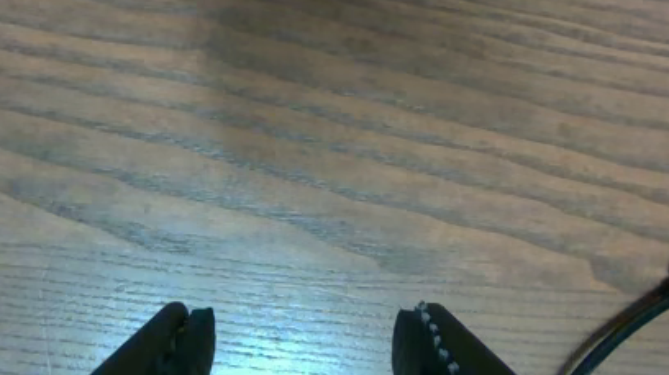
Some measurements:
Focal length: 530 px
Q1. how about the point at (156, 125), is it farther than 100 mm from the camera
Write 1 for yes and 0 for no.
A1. 1

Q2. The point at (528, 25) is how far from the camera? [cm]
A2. Around 18.8 cm

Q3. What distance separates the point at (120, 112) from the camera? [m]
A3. Around 0.175 m

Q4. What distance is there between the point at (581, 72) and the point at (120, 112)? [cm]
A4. Around 16.3 cm

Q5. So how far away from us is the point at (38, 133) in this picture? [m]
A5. Around 0.173 m

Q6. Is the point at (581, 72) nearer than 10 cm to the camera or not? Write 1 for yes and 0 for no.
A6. 0

